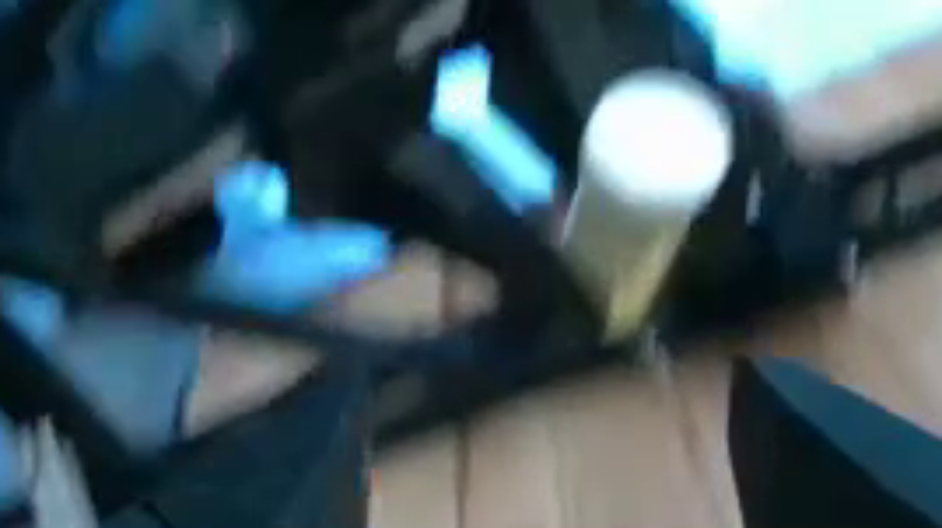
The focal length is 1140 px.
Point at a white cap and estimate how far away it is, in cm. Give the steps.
Pixel: (660, 131)
Opposite edges: (597, 111), (722, 173)
Apparent size = sqrt((722 - 597)^2 + (173 - 111)^2) = 140 px
Physical size: about 2.9 cm
Depth = focal length * physical size / apparent size = 1140 * 2.9 / 140 = 23.6 cm
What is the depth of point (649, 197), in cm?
23.2
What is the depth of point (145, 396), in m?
0.67
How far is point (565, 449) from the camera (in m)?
0.57
